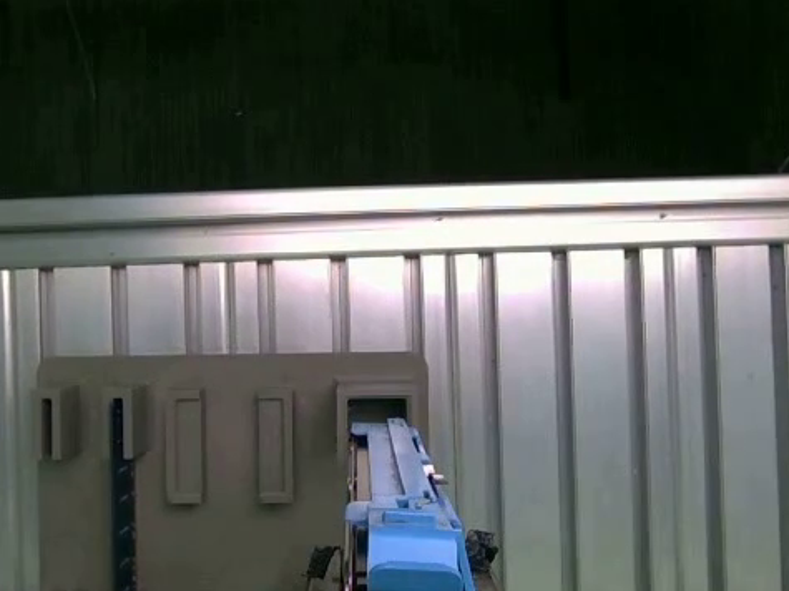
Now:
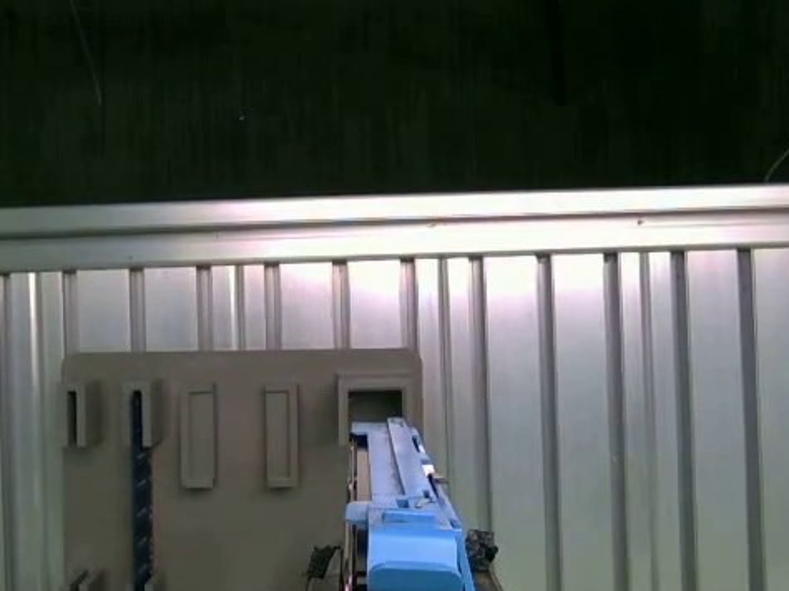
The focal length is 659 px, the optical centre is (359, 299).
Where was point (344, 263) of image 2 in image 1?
[343, 259]
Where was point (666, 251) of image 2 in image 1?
[692, 246]
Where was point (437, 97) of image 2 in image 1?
[439, 92]
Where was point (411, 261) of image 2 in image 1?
[416, 258]
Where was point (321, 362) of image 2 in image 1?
[318, 367]
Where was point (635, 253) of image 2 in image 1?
[658, 248]
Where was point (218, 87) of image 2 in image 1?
[215, 82]
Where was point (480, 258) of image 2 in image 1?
[491, 254]
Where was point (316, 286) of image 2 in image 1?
[313, 285]
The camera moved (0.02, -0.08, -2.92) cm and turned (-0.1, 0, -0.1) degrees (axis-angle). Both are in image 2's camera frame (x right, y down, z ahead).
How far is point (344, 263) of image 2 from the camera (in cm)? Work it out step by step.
Same point in image 1: (343, 259)
Lens distortion: small
With the camera's turn undone = (343, 259) rotated by (0.1, 0, 0.1) degrees = (343, 258)
Shift in y = 258 - 263 = -5 px, too small to triangulate
Depth by eye ≈ 38.3 cm
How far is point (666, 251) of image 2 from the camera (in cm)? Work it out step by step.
Same point in image 1: (692, 246)
Lens distortion: small
With the camera's turn undone = (692, 246) rotated by (0.1, 0, 0.1) degrees = (692, 245)
Shift in x = 692 - 666 = 26 px
Pixels from centre = 692 - 359 = 333 px
Depth = (focal length * move right - pixels from centre * move ahead) / shift = (659 * 0.02 - 333 * (-2.92)) / 26 = (13.18 - (-972.36)) / 26 = 985.54 / 26 = 37.9 cm
